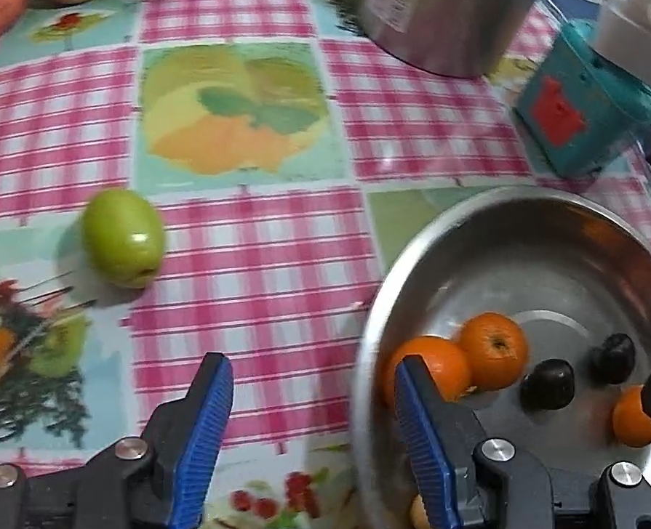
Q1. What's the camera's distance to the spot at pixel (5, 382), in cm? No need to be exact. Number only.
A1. 17

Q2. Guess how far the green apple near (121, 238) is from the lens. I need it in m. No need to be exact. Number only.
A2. 0.17

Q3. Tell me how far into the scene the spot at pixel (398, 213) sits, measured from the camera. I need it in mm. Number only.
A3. 238

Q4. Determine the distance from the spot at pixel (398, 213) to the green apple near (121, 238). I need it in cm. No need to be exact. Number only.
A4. 14

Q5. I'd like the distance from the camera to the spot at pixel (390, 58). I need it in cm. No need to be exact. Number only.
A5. 29

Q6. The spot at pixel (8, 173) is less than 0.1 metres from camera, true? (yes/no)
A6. no

